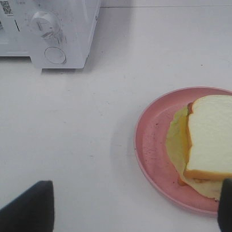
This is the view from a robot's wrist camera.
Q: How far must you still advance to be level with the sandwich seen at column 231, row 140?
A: approximately 9.2 inches
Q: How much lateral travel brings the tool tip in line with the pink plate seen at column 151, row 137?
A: 1.2 inches to the right
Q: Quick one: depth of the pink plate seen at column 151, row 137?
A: approximately 17.1 inches
